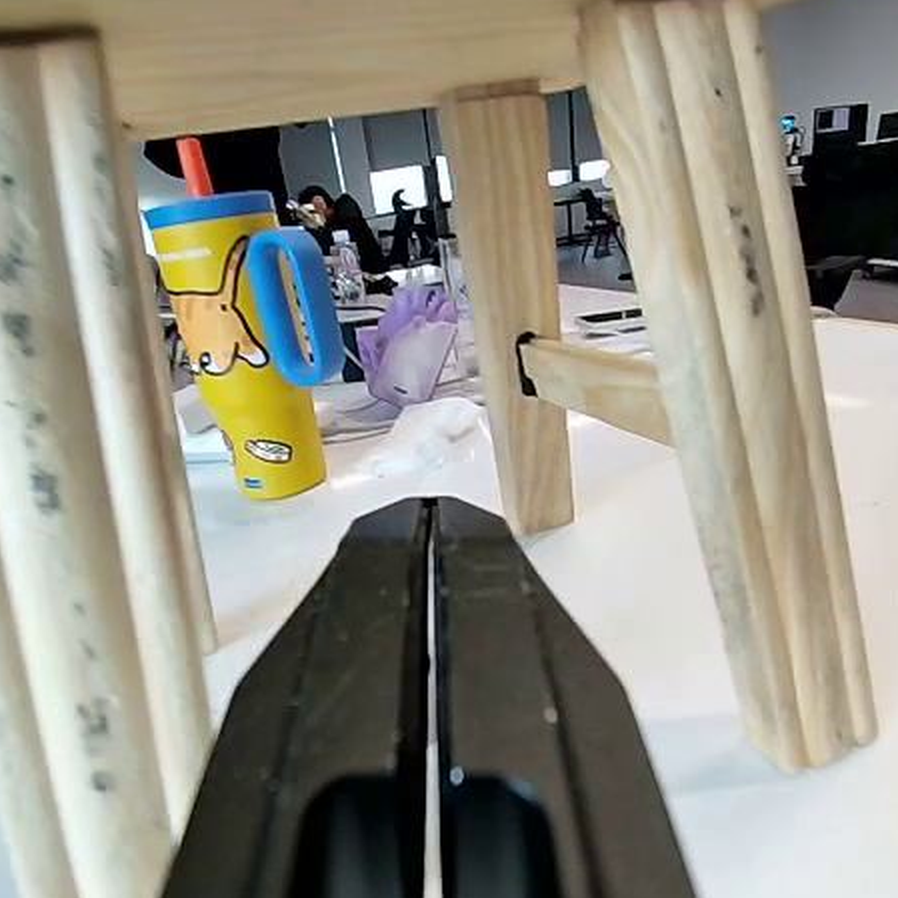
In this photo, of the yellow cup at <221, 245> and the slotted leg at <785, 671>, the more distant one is the yellow cup.
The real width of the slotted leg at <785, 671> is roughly 3.7 cm.
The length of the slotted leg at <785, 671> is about 20.6 cm.
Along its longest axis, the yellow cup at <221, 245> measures 20.9 cm.
